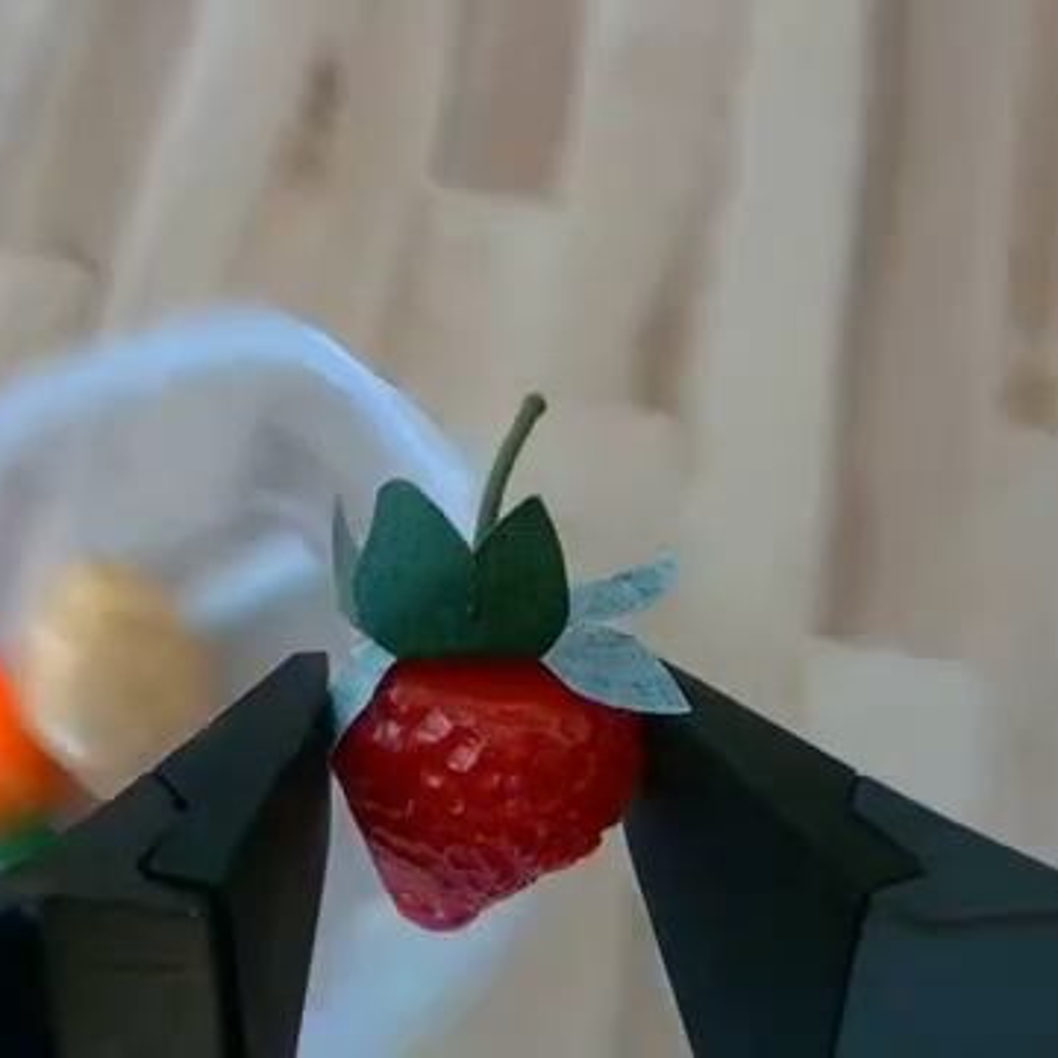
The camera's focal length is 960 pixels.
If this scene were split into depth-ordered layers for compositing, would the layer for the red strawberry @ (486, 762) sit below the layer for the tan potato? no
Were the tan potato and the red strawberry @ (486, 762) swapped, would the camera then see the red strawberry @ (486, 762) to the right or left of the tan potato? left
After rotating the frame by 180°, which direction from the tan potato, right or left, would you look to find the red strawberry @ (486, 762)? left
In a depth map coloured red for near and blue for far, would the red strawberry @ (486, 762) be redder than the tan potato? yes
